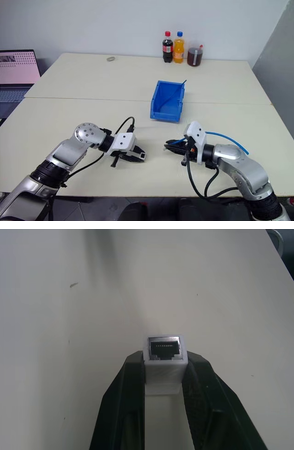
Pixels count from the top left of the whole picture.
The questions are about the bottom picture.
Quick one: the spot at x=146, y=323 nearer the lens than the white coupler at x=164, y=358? No.
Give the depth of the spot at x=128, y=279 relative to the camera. Approx. 15.3 cm.
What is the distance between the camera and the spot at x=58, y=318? Approx. 14.0 cm.
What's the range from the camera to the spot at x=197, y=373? Approx. 7.1 cm.
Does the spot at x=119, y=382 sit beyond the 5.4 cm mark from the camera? Yes.
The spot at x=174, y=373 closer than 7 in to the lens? Yes.
